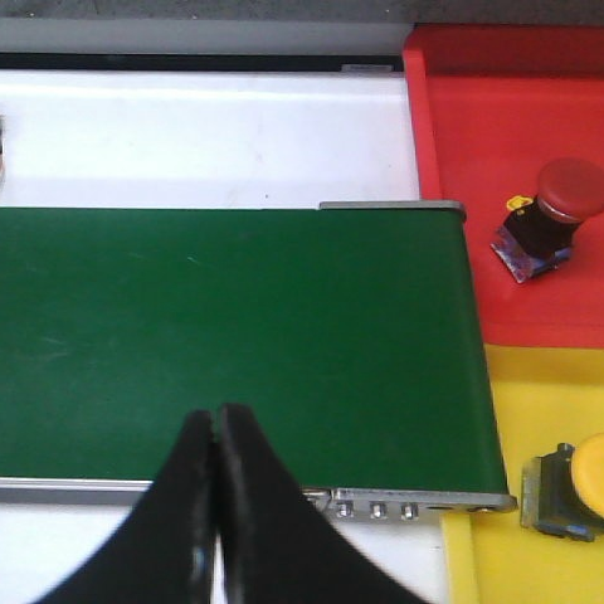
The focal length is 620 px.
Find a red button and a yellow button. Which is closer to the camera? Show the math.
Red button: at (574, 185), depth ≈ 33.2 cm
Yellow button: at (597, 458), depth ≈ 26.8 cm
Depths: 26.8 < 33.2
Closer to the camera: yellow button
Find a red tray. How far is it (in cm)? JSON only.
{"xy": [507, 100], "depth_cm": 45.7}
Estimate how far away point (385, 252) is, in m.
0.327
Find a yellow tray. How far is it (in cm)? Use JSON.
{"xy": [558, 395], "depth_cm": 35.6}
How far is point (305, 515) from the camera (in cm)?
7.7
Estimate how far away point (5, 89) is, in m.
0.487
